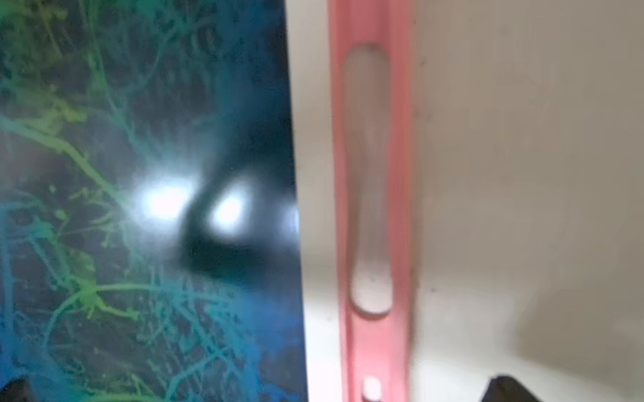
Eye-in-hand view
1. Is the spot at pixel 575,99 nearer to the point the photo was taken from than the spot at pixel 200,283?
Yes
2. What's the spatial distance between the spot at pixel 143,232 and the spot at pixel 548,212 in inches?
Roughly 3.6in
3. Find the distance between the spot at pixel 531,304 and the camera. Use inches.
Roughly 4.4in
4. Roughly how far is the spot at pixel 521,363 from the spot at pixel 108,268 in the actual scene in inches?
Roughly 4.0in
5. What's the depth of the spot at pixel 108,268 in this frame in inches?
Roughly 4.9in
6. The spot at pixel 521,363 is how far from the camera in inches?
Roughly 4.6in
7. Now find how far the spot at pixel 575,99 is from the spot at pixel 531,304. Use inches.
Roughly 1.6in
8. Determine whether the spot at pixel 548,212 is positioned at a distance of less than 7in from the camera.
Yes
